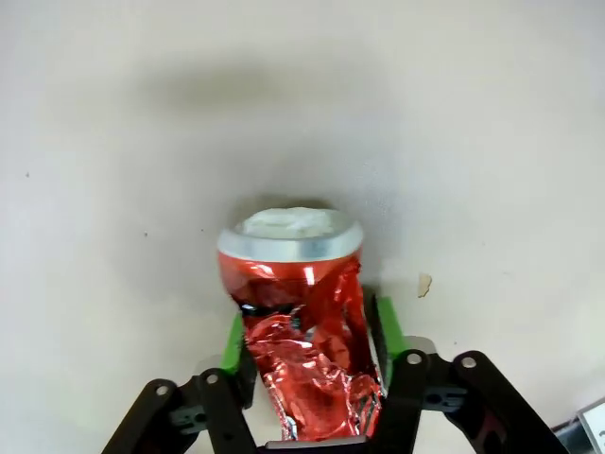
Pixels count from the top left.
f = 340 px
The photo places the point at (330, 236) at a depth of 11.4 centimeters.
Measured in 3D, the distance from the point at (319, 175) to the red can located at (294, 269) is 4.8 centimeters.
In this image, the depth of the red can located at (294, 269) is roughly 11.1 centimeters.
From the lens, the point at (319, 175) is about 14.1 centimeters away.
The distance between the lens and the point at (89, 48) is 11.8 centimeters.
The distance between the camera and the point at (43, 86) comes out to 12.0 centimeters.
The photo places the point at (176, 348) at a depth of 15.7 centimeters.
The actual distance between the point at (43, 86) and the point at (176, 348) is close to 14.6 centimeters.
